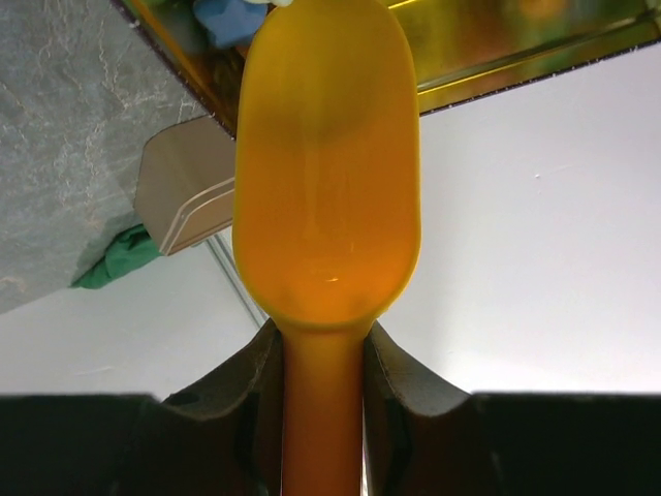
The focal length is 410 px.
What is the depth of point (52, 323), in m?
0.596
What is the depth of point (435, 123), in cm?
52.5
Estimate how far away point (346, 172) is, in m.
0.114
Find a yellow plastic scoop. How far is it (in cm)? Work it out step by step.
Location: (326, 214)
Edges: (234, 248), (418, 248)
Apparent span = 418 − 234 = 184 px
Real span ≈ 5.2 cm
Distance from the camera = focal length × real span ÷ apparent span = 410 × 5.2 ÷ 184 = 11.6 cm
